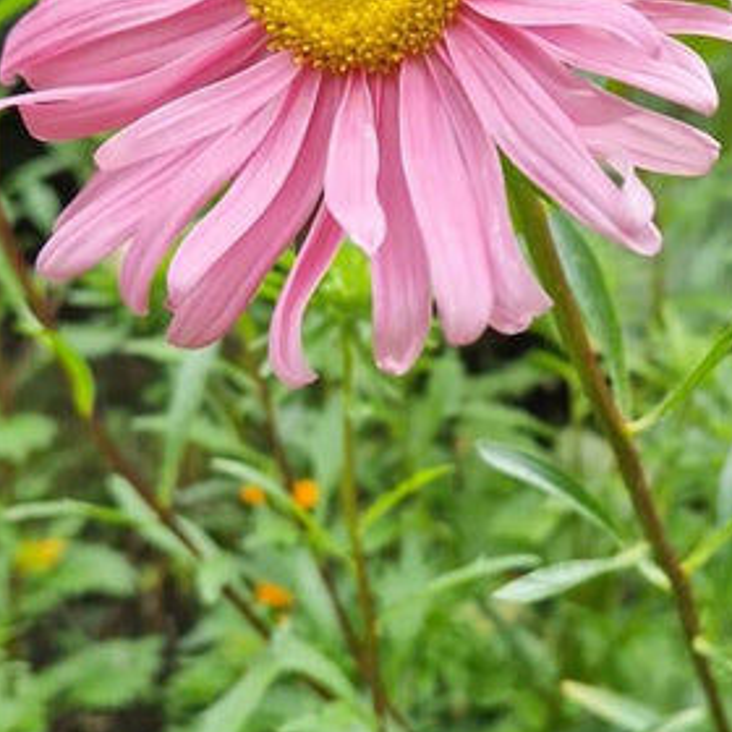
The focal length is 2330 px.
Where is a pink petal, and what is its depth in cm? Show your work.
Location: (443, 207)
Opposite edges: (411, 61), (471, 341)
Apparent span = √((471 - 411)² + (341 - 61)²) = 286 px
Actual span ≈ 2.6 cm
Depth = focal length × actual span / apparent span = 2330 × 2.6 / 286 = 21.2 cm
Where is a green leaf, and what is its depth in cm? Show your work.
Location: (594, 301)
Opposite edges: (558, 210), (628, 406)
Apparent span = √((628 - 558)² + (406 - 210)²) = 208 px
Actual span ≈ 2.1 cm
Depth = focal length × actual span / apparent span = 2330 × 2.1 / 208 = 23.5 cm
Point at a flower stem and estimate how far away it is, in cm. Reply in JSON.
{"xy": [639, 498], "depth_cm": 23.6}
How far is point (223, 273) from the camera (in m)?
0.22
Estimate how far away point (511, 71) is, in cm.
21.5
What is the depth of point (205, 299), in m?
0.22
